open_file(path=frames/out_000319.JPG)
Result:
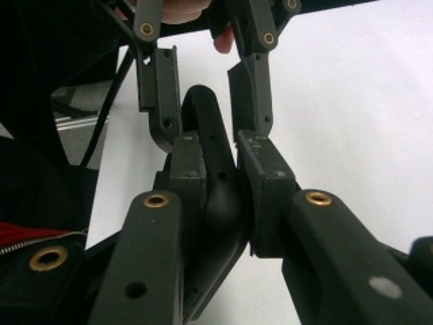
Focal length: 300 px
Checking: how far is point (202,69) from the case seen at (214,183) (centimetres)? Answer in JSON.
{"answer_cm": 34.8}
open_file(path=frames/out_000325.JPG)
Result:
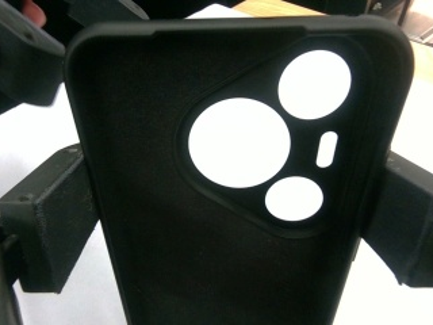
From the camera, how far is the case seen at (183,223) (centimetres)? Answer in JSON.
{"answer_cm": 8.0}
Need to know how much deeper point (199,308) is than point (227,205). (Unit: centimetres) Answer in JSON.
{"answer_cm": 2.5}
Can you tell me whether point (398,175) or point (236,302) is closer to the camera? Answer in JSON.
{"answer": "point (398,175)"}
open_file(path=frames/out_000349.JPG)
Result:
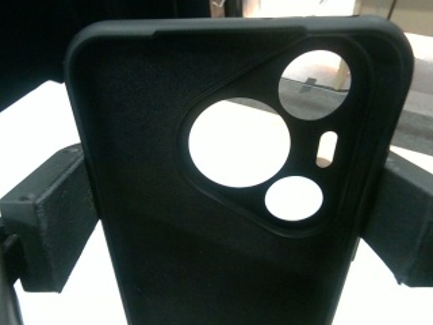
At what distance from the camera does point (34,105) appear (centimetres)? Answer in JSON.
{"answer_cm": 53.8}
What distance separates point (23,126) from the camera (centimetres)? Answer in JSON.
{"answer_cm": 49.8}
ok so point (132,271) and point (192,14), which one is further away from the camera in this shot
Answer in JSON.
{"answer": "point (192,14)"}
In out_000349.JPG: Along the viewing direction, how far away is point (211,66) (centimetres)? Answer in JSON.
{"answer_cm": 6.8}
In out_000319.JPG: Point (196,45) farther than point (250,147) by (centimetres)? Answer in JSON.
{"answer_cm": 35.4}
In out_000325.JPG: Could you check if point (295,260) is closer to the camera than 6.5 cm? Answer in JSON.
{"answer": false}
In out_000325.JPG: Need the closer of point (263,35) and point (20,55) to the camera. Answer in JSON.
{"answer": "point (263,35)"}
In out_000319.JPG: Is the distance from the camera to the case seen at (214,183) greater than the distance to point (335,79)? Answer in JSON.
{"answer": false}
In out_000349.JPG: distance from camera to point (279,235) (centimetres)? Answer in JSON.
{"answer_cm": 8.4}
